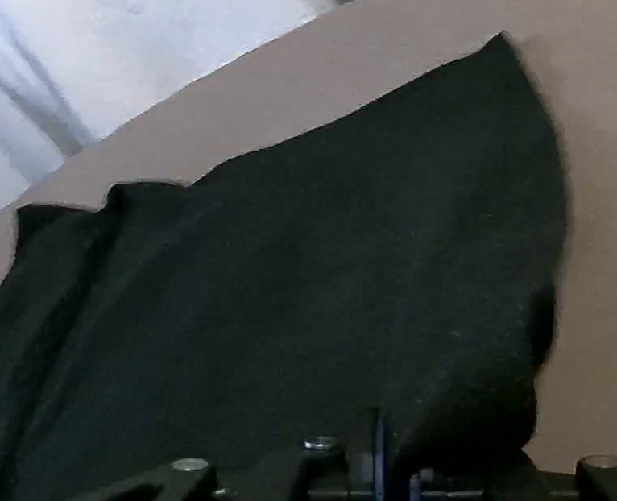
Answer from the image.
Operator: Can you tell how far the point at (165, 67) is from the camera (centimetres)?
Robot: The point at (165, 67) sits about 107.5 cm away.
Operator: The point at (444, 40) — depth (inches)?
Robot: 21.5 in or so.
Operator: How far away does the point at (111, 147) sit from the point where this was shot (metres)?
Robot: Roughly 0.835 m from the viewpoint.
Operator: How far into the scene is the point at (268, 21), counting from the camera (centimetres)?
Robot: 105.6 cm or so.
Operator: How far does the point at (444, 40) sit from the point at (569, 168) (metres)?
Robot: Straight line: 0.284 m.
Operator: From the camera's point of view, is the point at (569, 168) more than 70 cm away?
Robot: no
